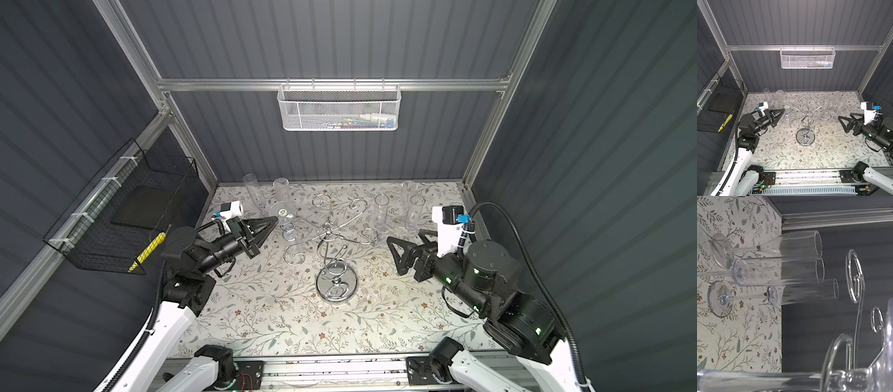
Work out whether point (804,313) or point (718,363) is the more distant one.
point (804,313)
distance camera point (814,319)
89.0 centimetres
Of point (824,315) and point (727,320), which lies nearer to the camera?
point (727,320)
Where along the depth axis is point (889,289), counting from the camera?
80.7 centimetres
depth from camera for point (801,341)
89.1 centimetres
